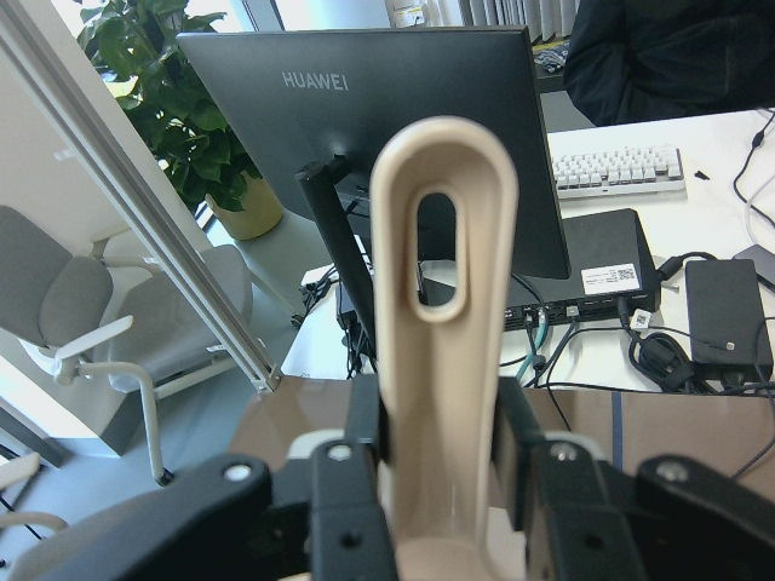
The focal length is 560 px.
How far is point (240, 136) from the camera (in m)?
0.812
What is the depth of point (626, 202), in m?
1.038
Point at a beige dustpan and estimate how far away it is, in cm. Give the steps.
Pixel: (440, 351)
Endpoints: (378, 349), (499, 349)
Size in pixels = 499 - 378 = 121 px
Actual size: about 3.0 cm
Depth = focal length * actual size / size in pixels = 560 * 3.0 / 121 = 13.9 cm
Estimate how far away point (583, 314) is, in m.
0.814
